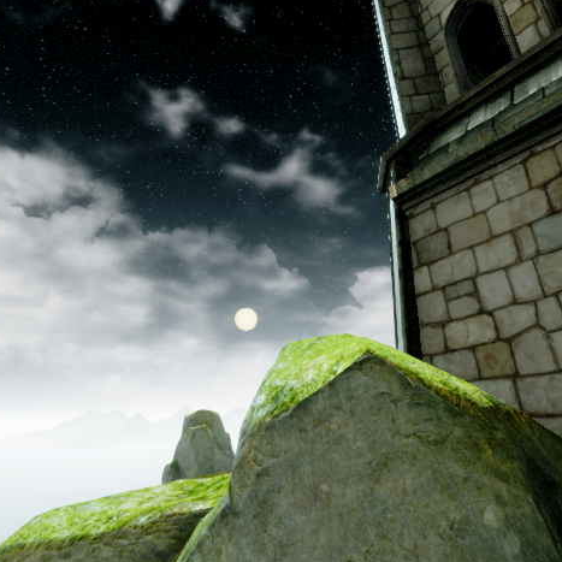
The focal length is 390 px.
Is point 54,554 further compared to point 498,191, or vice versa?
point 498,191

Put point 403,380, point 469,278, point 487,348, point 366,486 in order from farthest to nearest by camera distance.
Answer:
1. point 469,278
2. point 487,348
3. point 403,380
4. point 366,486

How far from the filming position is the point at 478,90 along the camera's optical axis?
5.02 m

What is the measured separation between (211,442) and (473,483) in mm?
24282

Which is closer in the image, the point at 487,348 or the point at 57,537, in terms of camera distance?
the point at 57,537

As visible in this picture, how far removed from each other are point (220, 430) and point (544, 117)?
25.6m

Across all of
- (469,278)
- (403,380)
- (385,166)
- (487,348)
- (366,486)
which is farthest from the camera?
(385,166)

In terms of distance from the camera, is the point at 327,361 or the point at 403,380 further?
the point at 327,361

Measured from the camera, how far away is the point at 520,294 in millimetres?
3883

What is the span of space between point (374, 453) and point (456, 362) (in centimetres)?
271

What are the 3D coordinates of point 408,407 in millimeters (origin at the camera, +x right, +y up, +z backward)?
(666, -651, -2074)

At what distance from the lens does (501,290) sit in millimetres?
4029

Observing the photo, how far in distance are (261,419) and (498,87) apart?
16.8 feet

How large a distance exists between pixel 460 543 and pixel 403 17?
750cm

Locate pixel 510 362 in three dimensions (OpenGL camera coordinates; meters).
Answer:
(2.23, -0.78, -3.84)

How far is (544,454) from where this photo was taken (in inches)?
90.6

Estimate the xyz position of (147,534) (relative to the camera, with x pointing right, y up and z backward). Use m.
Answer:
(-0.80, -1.50, -2.39)

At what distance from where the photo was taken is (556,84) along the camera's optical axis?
4027 millimetres

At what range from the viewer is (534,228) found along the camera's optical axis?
3.87 meters

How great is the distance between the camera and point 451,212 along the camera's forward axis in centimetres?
466

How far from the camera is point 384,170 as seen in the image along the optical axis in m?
5.63

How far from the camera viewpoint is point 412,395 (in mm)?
2107

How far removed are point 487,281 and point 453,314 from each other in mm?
529
